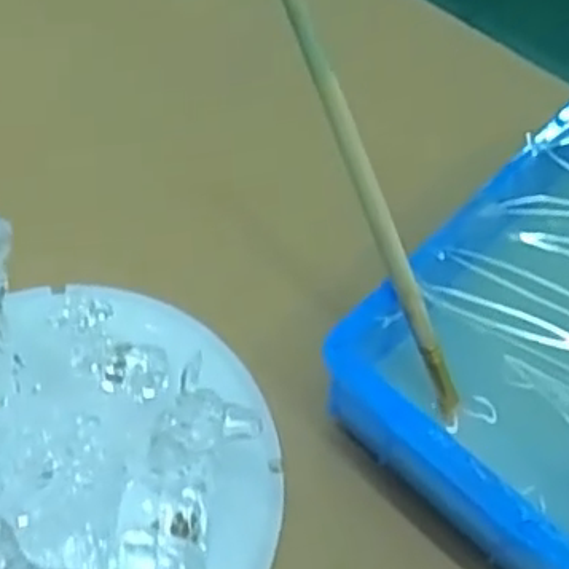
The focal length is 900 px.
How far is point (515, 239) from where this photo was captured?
0.258 m

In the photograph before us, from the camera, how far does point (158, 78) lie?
22.89 inches

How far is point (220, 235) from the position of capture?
27.60 inches

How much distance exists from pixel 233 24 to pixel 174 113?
85 mm

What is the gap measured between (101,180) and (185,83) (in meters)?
0.102

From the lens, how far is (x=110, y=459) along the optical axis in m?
0.259

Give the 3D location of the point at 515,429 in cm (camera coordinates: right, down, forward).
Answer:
(6.7, 4.2, 26.1)

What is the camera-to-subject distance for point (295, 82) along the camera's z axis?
0.605 metres

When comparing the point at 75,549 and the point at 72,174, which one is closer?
the point at 75,549

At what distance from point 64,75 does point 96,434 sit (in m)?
0.355

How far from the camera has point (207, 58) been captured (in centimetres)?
57.3

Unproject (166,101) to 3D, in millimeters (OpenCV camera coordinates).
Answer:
(-79, -123, 598)

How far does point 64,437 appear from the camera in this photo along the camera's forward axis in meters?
0.260

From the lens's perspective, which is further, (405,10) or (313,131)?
(313,131)

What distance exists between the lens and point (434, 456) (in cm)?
22.9

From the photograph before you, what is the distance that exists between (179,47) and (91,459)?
1.185 feet

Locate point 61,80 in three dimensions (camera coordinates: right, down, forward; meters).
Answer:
(-0.141, -0.129, 0.563)

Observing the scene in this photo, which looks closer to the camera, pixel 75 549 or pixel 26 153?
pixel 75 549

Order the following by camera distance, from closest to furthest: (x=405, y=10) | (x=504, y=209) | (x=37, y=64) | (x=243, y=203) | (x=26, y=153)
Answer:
(x=504, y=209), (x=405, y=10), (x=37, y=64), (x=26, y=153), (x=243, y=203)

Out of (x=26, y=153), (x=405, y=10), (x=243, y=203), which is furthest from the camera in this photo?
(x=243, y=203)

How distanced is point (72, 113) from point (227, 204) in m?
0.141

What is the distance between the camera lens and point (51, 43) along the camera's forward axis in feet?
1.754
